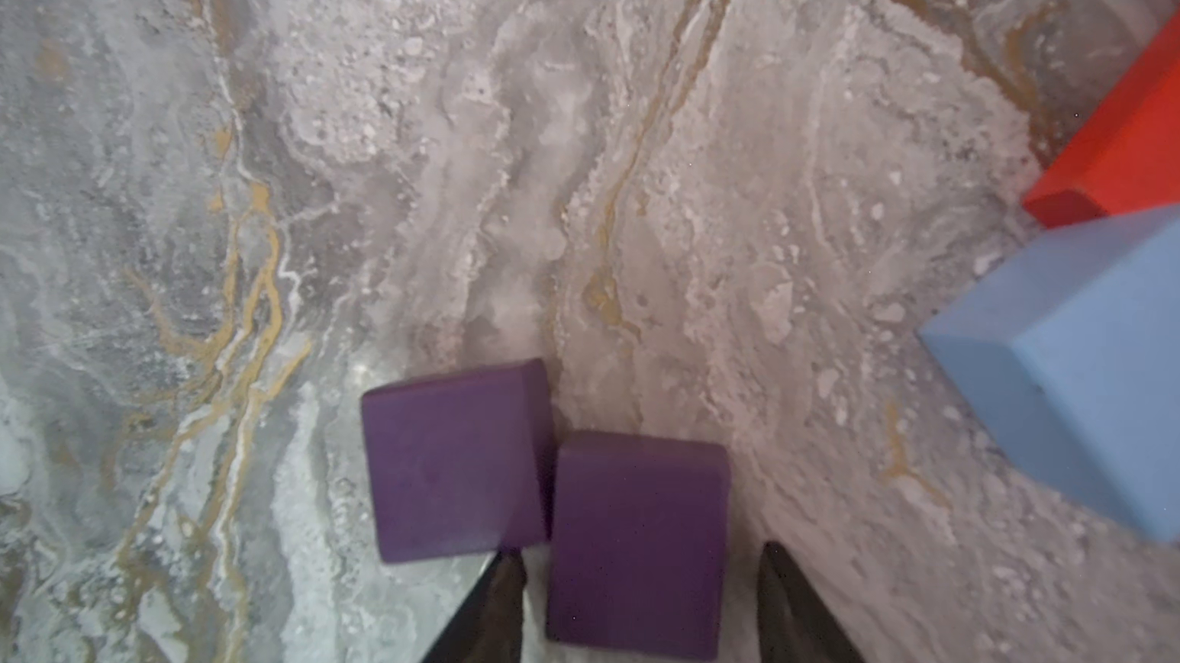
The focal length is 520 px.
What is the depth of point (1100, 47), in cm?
9.5
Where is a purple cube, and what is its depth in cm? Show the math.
Pixel: (639, 537)
Edge pixels: (552, 538), (725, 552)
Span in pixels = sqrt((725 - 552)^2 + (552 - 538)^2) = 174 px
Actual span: about 2.9 cm
Distance = focal length * actual span / span in pixels = 520 * 2.9 / 174 = 8.7 cm
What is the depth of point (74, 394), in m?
0.114
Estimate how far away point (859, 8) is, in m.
0.100
